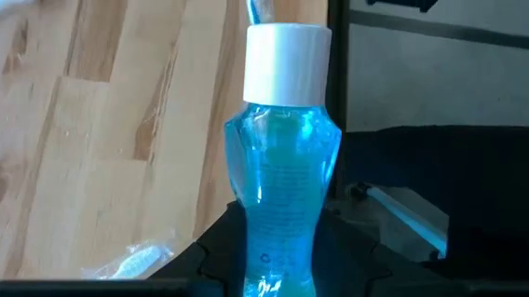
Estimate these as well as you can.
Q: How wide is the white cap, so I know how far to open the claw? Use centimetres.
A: Approximately 2.2 centimeters
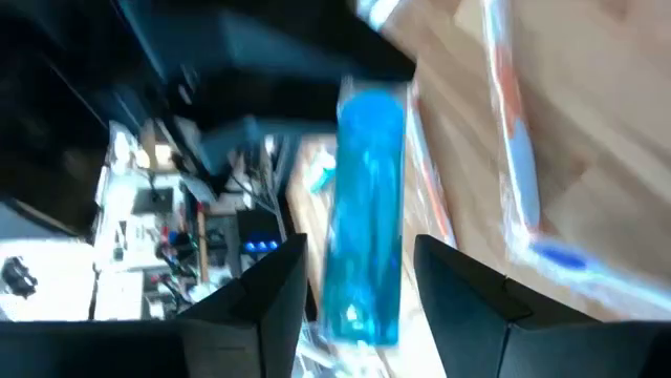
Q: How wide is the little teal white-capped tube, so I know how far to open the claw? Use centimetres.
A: Approximately 1.9 centimeters
